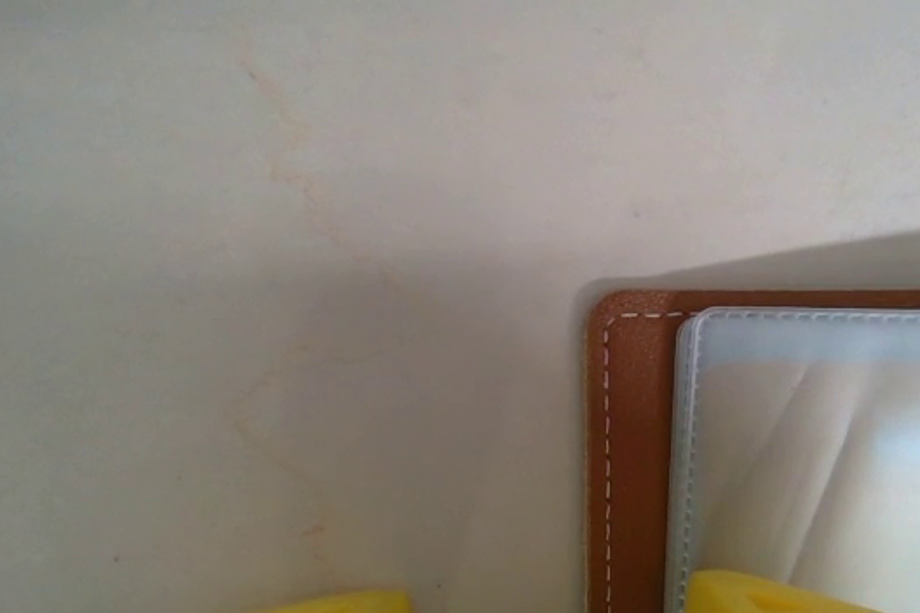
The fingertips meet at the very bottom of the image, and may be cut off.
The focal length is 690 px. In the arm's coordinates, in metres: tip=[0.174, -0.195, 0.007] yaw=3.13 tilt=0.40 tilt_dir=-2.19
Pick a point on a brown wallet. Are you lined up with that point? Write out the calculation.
Brown wallet: pixel (633, 488)
Spot straight below the gripper: (543, 602)
Gap right in the picture: about 0.011 m
Gap up in the picture: about 0.016 m
Picture right, in the arm's axes = (cos(yaw), sin(yaw)) = (cos(3.13), sin(3.13)) = (-1.000, 0.012)
Picture up, in the arm's axes = (-sin(yaw), cos(yaw)) = (-0.012, -1.000)
Move = gap right * picture right + gap up * picture up = 0.011 * (-1.000, 0.012) + 0.016 * (-0.012, -1.000) = (-0.011, -0.016) m
Target = tip + move = (0.174, -0.195) + (-0.011, -0.016) = (0.163, -0.211) m
Distance to move = sqrt((-0.011)^2 + (-0.016)^2) = 0.019 m
Lined up (within 0.02 m)? 0.019 < 0.02, so yes
